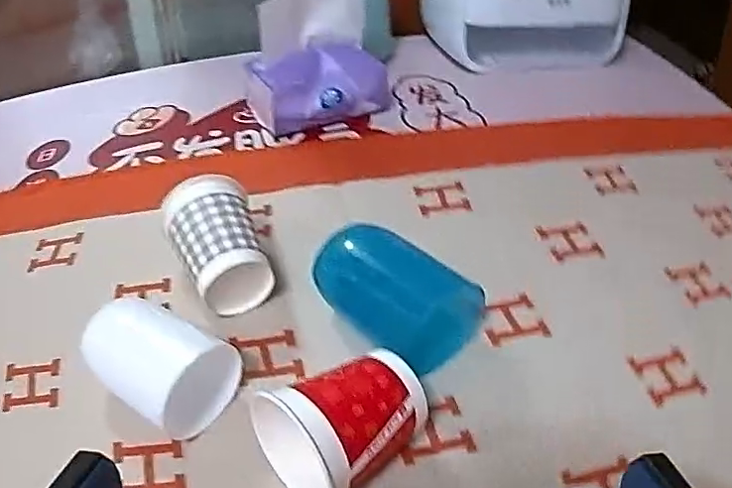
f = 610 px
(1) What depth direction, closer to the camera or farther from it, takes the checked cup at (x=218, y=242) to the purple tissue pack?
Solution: Farther.
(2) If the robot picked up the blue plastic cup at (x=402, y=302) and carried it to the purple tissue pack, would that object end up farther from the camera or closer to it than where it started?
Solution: Farther.
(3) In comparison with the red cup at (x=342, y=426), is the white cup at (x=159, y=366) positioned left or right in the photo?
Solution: Left.
